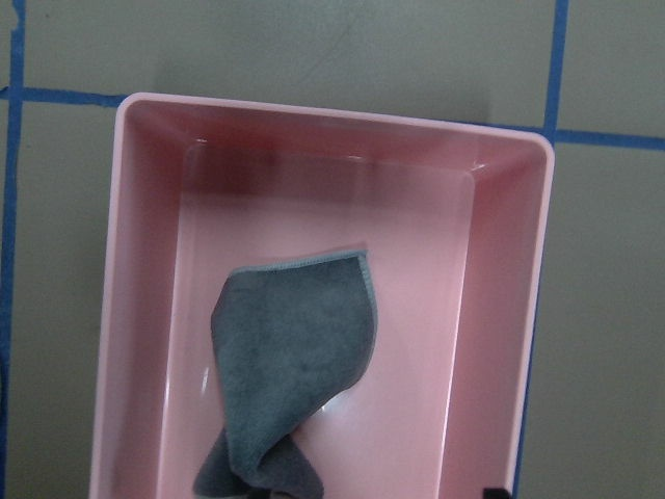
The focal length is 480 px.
Behind the surface at (143, 194), at a greater camera distance, sits the surface at (411, 315), by 8.1cm.
The camera sees the surface at (248, 345) at a depth of 32.2cm.
In camera coordinates, the surface at (205, 352) has a depth of 37.2cm.
From where the picture was taken, the surface at (530, 446) is about 39.0cm away.
A straight line from the surface at (143, 194) to the surface at (411, 315) would be 21.5cm long.
The depth at the surface at (263, 66) is 36.2cm.
The camera sees the surface at (350, 274) at a depth of 36.8cm.
